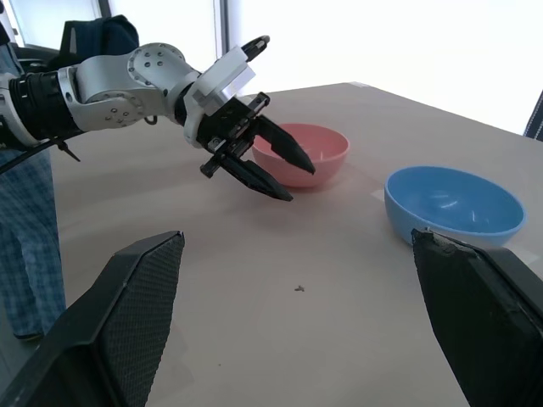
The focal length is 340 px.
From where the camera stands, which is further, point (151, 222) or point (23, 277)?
point (23, 277)

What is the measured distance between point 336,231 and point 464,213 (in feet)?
0.496

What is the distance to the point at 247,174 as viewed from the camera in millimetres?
340

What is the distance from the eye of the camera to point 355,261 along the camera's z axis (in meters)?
0.326

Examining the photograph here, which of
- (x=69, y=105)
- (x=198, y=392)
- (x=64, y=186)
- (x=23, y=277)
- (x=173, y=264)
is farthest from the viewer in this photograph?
(x=23, y=277)

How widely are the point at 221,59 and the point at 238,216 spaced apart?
0.167 metres

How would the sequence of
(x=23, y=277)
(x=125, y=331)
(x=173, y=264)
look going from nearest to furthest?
(x=125, y=331) → (x=173, y=264) → (x=23, y=277)

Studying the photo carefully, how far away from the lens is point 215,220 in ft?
1.214

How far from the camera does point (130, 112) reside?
1.094 feet

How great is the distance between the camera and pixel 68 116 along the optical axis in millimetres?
320

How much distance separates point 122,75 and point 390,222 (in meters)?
0.322

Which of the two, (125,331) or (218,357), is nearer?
(125,331)

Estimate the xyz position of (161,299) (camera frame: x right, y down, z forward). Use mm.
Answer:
(-25, 24, 83)

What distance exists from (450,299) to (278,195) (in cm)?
27.0

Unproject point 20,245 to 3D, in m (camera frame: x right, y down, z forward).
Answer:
(-0.663, 0.114, 0.905)

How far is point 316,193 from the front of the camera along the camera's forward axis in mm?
426

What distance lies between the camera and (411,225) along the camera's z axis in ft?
1.039

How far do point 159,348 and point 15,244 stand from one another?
1.050 m

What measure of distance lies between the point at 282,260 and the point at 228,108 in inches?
6.15

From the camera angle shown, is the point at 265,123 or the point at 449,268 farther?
the point at 265,123

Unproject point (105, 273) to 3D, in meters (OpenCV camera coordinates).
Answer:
(-0.034, 0.015, 0.071)

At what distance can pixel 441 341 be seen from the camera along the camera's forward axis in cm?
8.4

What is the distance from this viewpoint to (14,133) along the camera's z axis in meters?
0.313
